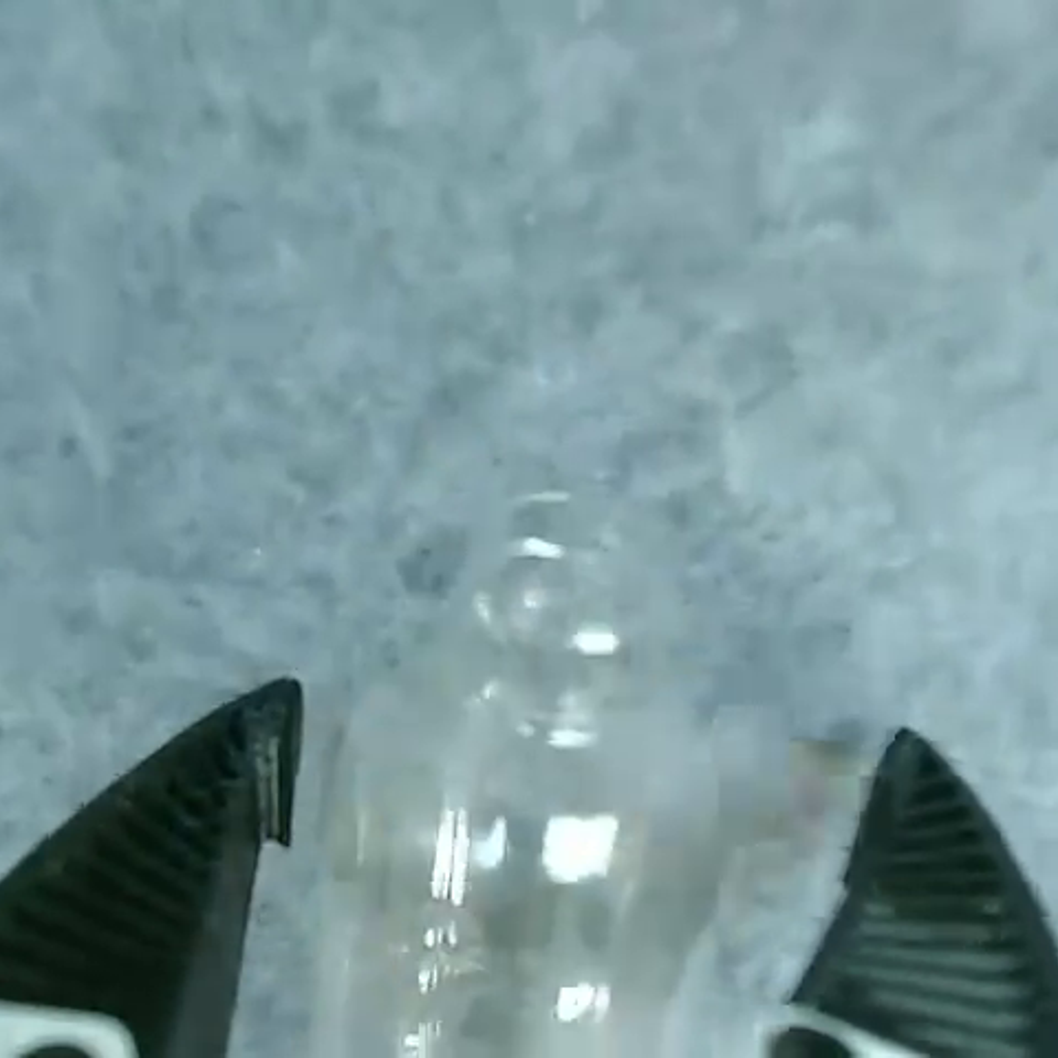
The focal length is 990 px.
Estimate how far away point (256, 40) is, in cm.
8.9
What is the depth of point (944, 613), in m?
0.110
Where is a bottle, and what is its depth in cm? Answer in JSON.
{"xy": [530, 836], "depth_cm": 12.1}
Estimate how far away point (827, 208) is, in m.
0.092
